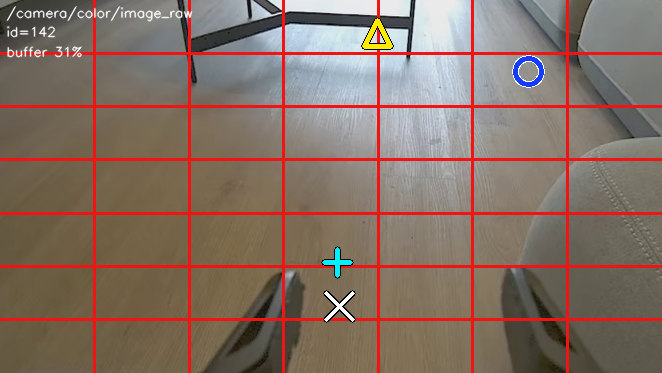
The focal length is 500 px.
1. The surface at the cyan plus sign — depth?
roughly 0.86 metres
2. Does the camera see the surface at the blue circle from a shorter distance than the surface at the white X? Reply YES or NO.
NO
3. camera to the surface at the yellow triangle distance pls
roughly 1.97 metres
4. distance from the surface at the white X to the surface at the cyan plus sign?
roughly 0.10 metres
